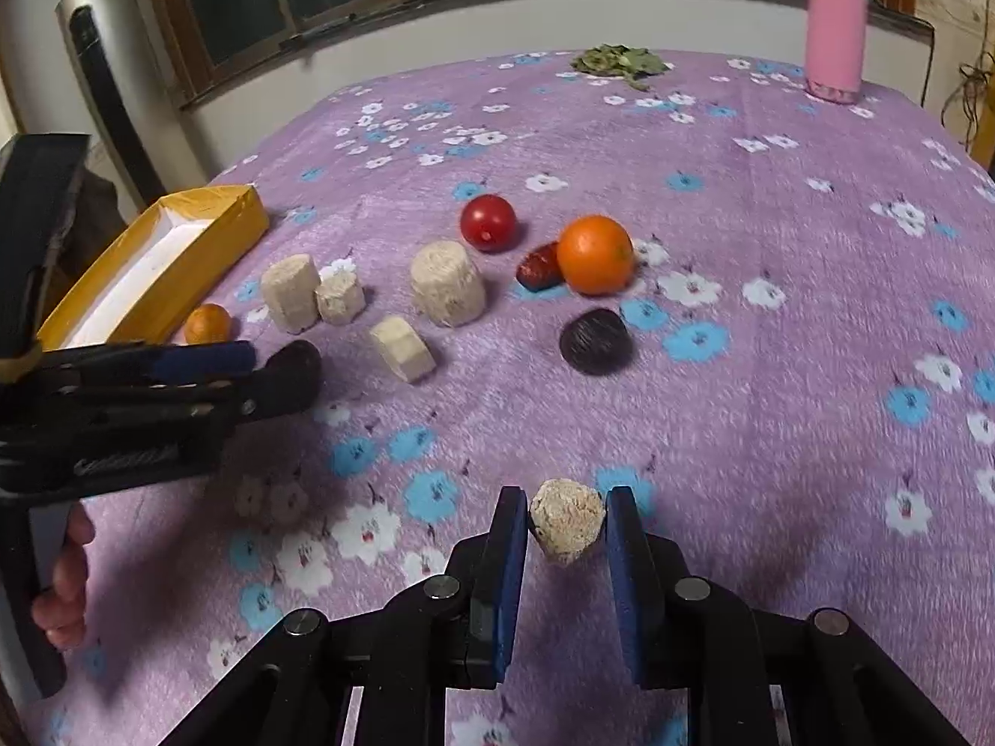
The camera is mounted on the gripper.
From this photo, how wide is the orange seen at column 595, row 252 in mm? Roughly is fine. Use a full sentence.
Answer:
A gripper closing on the orange seen at column 595, row 252 needs an opening of about 32 mm.
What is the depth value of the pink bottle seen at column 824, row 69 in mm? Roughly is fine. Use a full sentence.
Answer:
The pink bottle seen at column 824, row 69 appears at a camera distance of 341 mm.
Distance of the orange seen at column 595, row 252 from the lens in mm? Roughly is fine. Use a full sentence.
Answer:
In this image, the depth of the orange seen at column 595, row 252 is roughly 182 mm.
